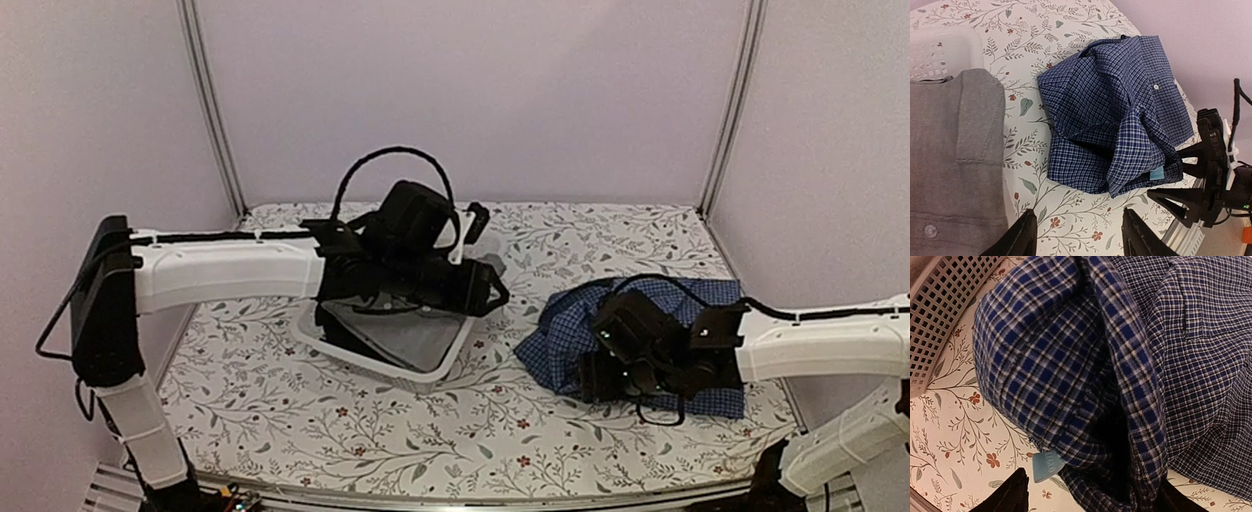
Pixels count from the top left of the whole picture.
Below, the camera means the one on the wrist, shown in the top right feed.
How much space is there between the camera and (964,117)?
0.119m

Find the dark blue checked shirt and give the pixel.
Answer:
[1118, 128]

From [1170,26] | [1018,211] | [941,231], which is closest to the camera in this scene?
[941,231]

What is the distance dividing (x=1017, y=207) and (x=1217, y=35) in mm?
623

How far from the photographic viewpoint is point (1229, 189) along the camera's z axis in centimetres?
15.6

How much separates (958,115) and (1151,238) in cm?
14.7

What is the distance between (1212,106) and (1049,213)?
57.3 centimetres

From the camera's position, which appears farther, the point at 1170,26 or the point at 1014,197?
the point at 1170,26

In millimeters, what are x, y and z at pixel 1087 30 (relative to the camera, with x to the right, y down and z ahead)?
(19, -231, 402)

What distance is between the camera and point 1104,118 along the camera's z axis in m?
0.299

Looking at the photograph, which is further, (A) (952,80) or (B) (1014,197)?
(B) (1014,197)

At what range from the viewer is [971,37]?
27.0cm

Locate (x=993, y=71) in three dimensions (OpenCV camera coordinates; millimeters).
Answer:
(-142, -89, 270)

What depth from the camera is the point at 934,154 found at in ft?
0.387

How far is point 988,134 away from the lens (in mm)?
120

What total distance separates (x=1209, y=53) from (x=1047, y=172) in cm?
54.4

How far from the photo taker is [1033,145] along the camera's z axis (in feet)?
0.853

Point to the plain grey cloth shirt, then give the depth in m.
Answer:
(952,160), 0.114 m

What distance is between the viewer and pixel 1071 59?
0.291 m
